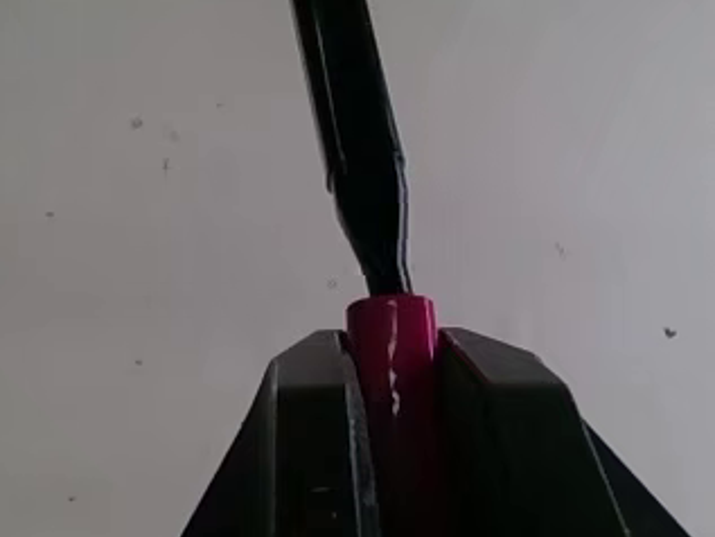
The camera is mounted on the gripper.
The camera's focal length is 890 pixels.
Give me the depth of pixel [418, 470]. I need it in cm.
8.8
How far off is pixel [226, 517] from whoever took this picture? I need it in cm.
6.6
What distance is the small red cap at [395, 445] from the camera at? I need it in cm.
8.9
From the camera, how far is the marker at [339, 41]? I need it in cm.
10.4
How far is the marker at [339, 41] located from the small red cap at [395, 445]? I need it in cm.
4.6
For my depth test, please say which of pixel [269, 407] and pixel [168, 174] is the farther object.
pixel [168, 174]
